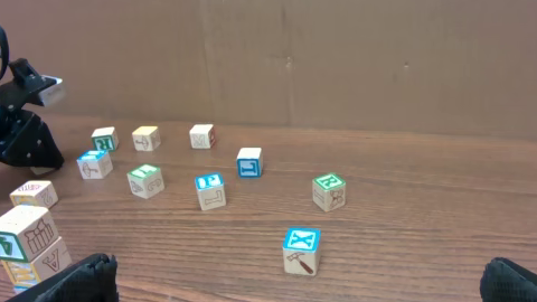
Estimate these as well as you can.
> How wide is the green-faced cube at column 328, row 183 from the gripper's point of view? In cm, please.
3.8 cm.
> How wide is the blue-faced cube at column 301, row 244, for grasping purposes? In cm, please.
3.1 cm.
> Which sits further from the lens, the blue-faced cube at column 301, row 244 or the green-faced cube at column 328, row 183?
The green-faced cube.
